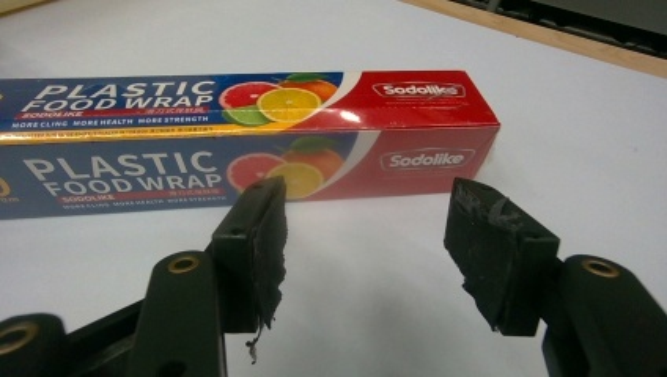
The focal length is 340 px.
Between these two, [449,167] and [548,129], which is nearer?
[449,167]

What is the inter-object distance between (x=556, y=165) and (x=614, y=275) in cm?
20.2

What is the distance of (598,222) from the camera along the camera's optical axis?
20.6 centimetres

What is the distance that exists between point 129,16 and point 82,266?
28.7 centimetres

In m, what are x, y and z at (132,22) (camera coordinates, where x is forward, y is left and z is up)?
(0.337, 0.199, 0.165)

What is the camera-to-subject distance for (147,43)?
0.31 m

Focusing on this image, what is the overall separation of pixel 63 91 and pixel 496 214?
7.99 inches

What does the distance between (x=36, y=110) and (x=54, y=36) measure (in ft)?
0.71

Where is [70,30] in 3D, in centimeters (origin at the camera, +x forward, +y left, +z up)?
(32.0, 24.8, 14.9)

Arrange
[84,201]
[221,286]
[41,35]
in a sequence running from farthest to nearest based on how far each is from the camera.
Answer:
[41,35]
[84,201]
[221,286]

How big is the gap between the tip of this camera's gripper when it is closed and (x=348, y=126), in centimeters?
6.6

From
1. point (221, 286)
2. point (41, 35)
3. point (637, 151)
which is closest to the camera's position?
point (221, 286)

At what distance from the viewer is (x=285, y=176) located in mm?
186

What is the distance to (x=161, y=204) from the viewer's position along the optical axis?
19.1 cm

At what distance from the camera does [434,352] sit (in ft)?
0.50

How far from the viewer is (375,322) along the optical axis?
0.527 feet

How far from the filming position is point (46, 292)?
0.530 ft

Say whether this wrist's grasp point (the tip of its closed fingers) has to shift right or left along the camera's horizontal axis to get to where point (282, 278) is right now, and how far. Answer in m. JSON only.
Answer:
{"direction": "left", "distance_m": 0.023}

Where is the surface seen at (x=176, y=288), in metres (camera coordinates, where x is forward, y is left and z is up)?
(0.061, 0.028, -0.018)

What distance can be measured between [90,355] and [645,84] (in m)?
0.43

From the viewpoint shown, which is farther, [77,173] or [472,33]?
[472,33]

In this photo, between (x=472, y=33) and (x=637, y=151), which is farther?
(x=472, y=33)

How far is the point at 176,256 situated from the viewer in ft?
0.23

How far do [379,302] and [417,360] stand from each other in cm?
3.0

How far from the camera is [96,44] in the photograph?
0.31 metres

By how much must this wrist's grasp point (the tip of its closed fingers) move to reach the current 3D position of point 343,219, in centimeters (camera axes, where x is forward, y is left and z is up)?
(8.6, 0.3, -1.1)

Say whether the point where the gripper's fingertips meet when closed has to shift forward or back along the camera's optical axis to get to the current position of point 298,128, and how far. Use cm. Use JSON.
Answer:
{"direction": "forward", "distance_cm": 5.2}
